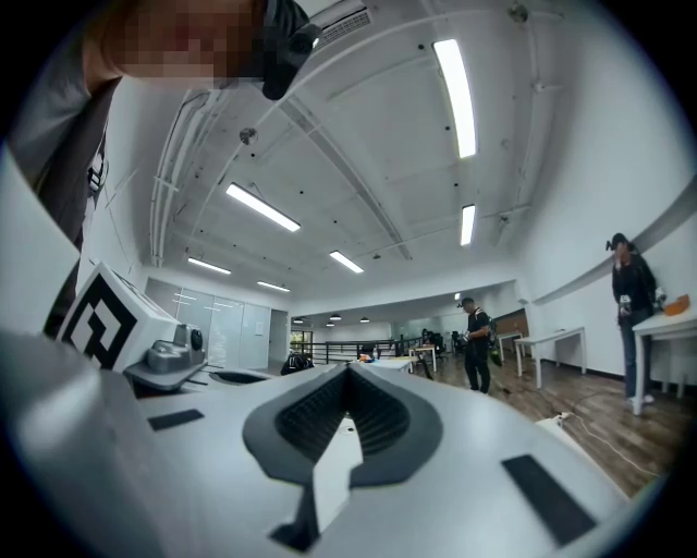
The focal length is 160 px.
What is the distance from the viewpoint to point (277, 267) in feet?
17.848

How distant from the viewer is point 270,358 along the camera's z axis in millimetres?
5516

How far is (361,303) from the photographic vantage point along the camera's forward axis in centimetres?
519.4

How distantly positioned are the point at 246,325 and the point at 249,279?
163.7cm

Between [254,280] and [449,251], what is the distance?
6.521m

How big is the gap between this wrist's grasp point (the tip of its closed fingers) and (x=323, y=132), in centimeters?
235.6

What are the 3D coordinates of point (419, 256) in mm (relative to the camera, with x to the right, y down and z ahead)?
(2042, -783, 4590)

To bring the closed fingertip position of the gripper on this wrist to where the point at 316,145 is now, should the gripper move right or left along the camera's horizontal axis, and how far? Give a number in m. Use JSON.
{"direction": "left", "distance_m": 0.432}

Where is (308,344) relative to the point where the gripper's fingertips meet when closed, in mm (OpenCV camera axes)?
(-1429, 2075, 5285)

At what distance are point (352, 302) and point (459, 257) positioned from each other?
3.475m

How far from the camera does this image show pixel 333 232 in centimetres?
382.1

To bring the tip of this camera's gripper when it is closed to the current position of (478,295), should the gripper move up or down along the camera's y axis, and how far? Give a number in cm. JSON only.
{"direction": "down", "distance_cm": 37.2}

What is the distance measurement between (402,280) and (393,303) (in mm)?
730

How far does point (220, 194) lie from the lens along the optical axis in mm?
2439

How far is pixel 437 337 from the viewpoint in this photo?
5.406 metres

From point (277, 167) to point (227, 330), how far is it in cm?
485.3

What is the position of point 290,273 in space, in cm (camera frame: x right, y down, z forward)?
(-222.8, -38.1, 587.8)

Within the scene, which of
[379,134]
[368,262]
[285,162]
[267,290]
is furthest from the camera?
[267,290]

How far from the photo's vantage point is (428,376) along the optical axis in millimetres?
2426

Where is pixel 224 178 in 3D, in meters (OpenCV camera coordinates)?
(-2.160, -1.812, 2.137)

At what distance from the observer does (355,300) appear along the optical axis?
17.457 ft

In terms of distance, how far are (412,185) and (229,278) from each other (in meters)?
5.822

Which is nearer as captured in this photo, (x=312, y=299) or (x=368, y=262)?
(x=368, y=262)

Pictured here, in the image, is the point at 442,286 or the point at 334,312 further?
the point at 334,312

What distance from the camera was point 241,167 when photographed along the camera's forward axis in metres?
2.029

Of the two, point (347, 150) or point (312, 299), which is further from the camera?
point (312, 299)

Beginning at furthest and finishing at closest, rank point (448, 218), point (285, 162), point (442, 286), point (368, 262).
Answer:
point (368, 262) → point (442, 286) → point (448, 218) → point (285, 162)
